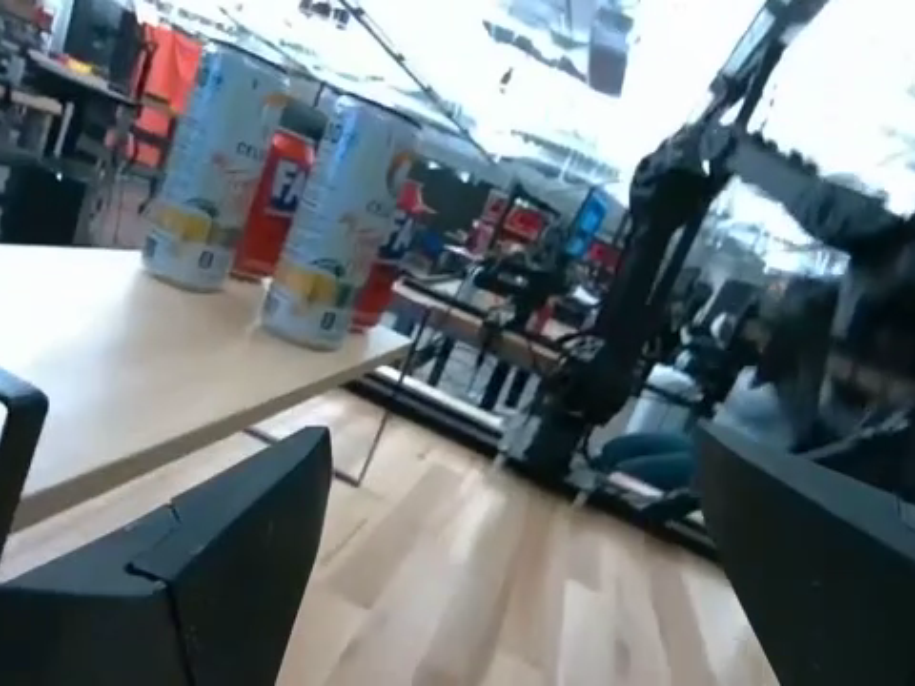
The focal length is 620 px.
Measured only along the gripper's pointing direction, how far away from the fingertips is the red can at (x=290, y=155), in meters?
=> about 0.399 m
Must the end effector translate rightward to align with the white can at (x=340, y=229)?
=> no
How far in front of the end effector tip, along its axis, is the white can at (x=340, y=229), in meters?
=> about 0.282 m
What translation, sideways and vertical only, points the jaws at the red can at (x=290, y=155), in meters?
=> 0.144 m left, then 0.033 m up
